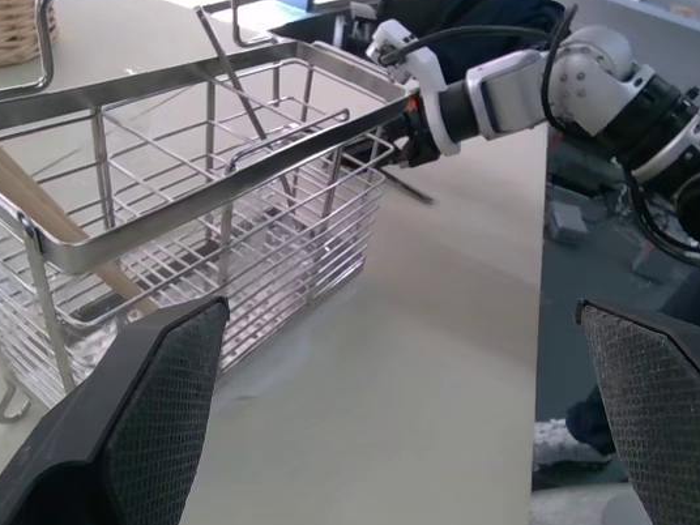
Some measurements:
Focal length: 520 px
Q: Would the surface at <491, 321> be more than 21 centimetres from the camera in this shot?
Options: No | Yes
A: Yes
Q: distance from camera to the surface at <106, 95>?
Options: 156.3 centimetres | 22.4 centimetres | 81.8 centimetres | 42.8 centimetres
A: 22.4 centimetres
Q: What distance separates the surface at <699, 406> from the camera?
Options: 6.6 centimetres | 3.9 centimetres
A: 6.6 centimetres
